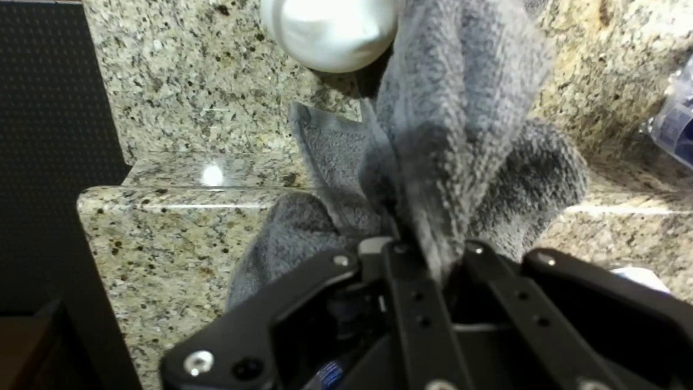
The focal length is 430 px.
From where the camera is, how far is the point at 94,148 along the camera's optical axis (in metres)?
1.42

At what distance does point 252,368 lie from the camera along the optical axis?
8.5 centimetres

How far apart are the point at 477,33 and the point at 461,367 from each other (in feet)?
0.31

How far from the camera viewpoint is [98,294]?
1.79m

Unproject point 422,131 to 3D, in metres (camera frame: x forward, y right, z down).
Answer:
(0.126, 0.022, -0.018)

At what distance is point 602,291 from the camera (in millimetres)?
110

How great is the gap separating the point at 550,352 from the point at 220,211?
0.36m

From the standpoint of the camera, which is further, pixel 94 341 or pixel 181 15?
pixel 94 341

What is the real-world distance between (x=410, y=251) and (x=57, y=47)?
1.46m

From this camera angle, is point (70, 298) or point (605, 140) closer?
point (605, 140)

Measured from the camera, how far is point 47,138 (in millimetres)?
1385

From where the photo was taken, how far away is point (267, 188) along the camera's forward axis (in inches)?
16.86

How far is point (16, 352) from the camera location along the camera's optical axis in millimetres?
1625

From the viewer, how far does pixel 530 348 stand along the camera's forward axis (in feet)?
0.28

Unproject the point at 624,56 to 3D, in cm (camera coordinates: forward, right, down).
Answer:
(46.9, 29.7, -14.8)

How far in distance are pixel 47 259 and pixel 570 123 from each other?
1.86 metres

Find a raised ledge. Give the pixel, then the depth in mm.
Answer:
[193, 243], 427 mm

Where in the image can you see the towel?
[458, 89]

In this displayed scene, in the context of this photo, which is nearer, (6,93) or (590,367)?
(590,367)
